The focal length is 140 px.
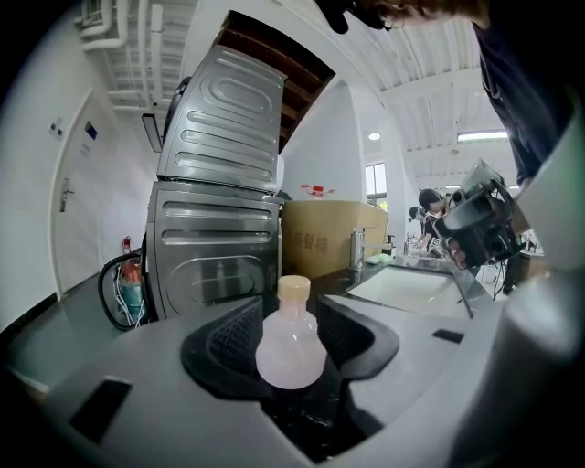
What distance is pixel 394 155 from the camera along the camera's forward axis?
1495 millimetres

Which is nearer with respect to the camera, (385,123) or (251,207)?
(251,207)

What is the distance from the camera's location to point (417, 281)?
437mm

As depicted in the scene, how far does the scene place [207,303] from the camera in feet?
1.451

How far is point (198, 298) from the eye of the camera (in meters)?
0.422

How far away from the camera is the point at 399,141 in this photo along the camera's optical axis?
4.808 ft

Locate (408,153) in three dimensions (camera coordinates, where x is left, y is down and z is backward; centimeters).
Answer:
(-283.5, -192.8, -251.6)

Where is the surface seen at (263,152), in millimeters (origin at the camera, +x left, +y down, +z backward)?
(129, -357, -563)

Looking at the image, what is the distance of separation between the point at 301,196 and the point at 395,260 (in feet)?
4.163

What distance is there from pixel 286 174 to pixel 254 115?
57.47 inches

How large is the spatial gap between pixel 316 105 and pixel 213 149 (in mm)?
1799

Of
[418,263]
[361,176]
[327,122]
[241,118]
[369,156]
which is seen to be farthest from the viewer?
[369,156]

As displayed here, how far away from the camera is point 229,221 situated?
49.2 cm

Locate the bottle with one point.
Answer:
(291,352)

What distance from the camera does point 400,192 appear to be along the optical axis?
4.838ft

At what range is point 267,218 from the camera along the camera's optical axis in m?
0.593

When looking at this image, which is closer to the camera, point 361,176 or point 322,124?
point 361,176

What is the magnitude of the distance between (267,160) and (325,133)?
122.4 centimetres
